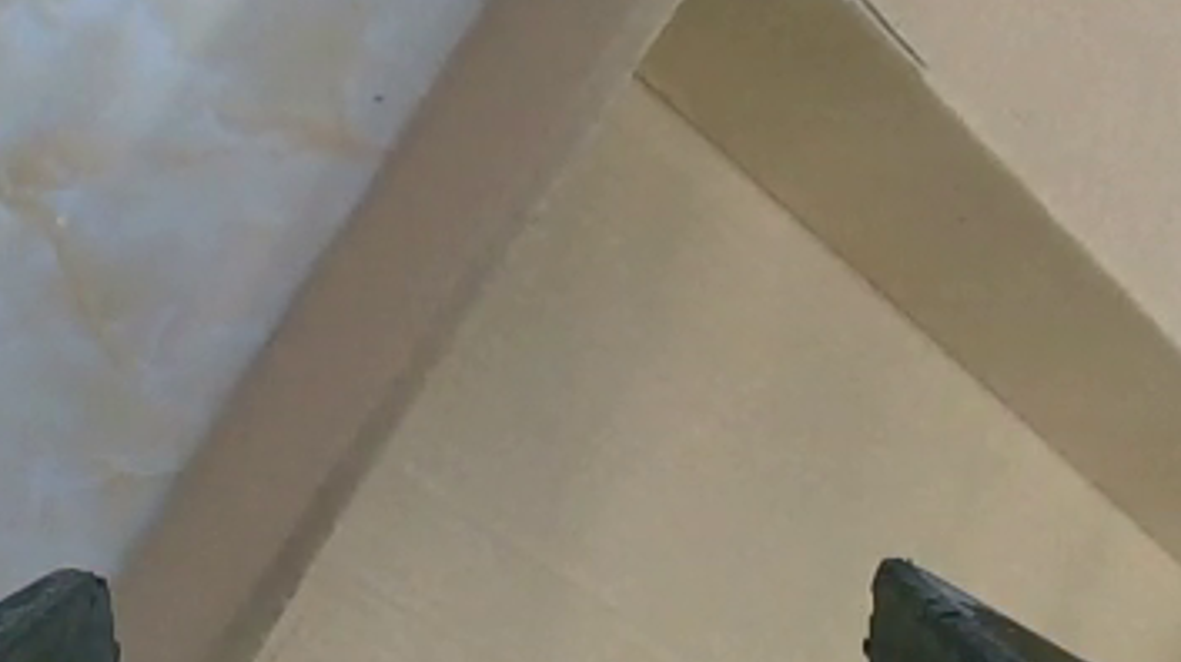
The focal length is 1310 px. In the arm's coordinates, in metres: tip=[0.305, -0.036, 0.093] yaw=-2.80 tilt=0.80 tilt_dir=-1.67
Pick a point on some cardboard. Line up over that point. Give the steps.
Cardboard: pixel (727, 630)
Where the gripper would land: (300, 479)
Gap right in the image: about 0.086 m
Gap up in the image: about -0.037 m
Image right, in the arm's axes = (cos(yaw), sin(yaw)) = (cos(-2.80), sin(-2.80)) = (-0.942, -0.335)
Image up, in the arm's axes = (-sin(yaw), cos(yaw)) = (0.335, -0.942)
Move = gap right * image right + gap up * image up = 0.086 * (-0.942, -0.335) + (-0.037) * (0.335, -0.942) = (-0.093, 0.006) m
New position = tip + move = (0.305, -0.036) + (-0.093, 0.006) = (0.212, -0.030) m
Distance to move = sqrt((-0.093)^2 + 0.006^2) = 0.093 m
Lined up before moving (within 0.02 m)? 0.093 >= 0.02, so no
